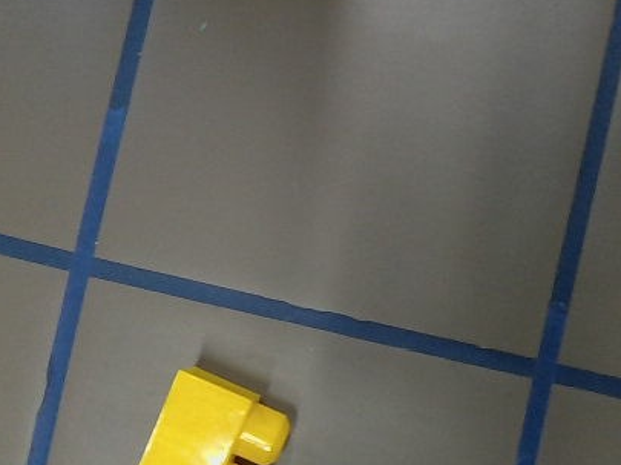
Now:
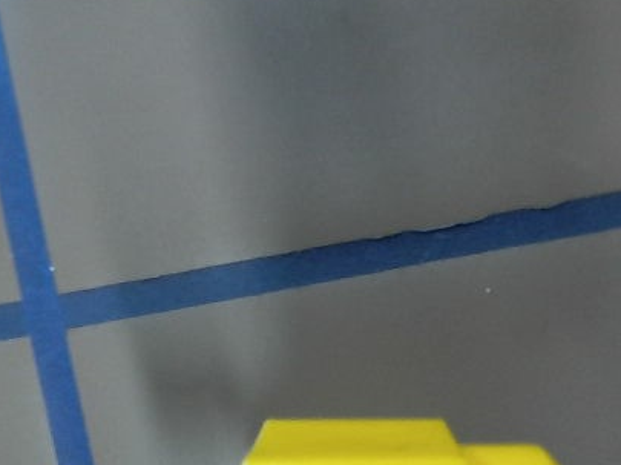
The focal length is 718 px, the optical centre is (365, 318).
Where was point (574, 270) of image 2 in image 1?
[360, 357]
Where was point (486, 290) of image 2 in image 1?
[311, 348]
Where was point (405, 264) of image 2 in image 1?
[275, 317]
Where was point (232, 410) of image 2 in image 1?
[155, 354]
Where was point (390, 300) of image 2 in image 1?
[260, 332]
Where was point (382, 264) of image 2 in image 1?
[264, 312]
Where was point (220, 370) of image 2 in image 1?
[158, 330]
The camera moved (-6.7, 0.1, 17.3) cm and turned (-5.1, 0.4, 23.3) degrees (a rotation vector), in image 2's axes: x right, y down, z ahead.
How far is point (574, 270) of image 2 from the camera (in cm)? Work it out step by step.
In image 1: (360, 357)
Lens distortion: small
With the camera's turn undone = (360, 357) rotated by (5.1, -0.4, -23.3) degrees = (358, 295)
Shift in x = 358 - 574 = -216 px
Pixels from centre = 358 - 365 = -7 px
Depth = (focal length * move right - pixels from centre * move ahead) / shift = (718 * (-6.7) - (-7) * 17.3) / (-216) = (-4810.6 - (-121.1)) / (-216) = -4689.5 / (-216) = 21.7 cm
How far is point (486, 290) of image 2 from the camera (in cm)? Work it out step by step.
In image 1: (311, 348)
Lens distortion: small
With the camera's turn undone = (311, 348) rotated by (5.1, -0.4, -23.3) degrees = (310, 306)
Shift in x = 310 - 486 = -176 px
Pixels from centre = 310 - 365 = -55 px
Depth = (focal length * move right - pixels from centre * move ahead) / shift = (718 * (-6.7) - (-55) * 17.3) / (-176) = (-4810.6 - (-951.5)) / (-176) = -3859.1 / (-176) = 21.9 cm
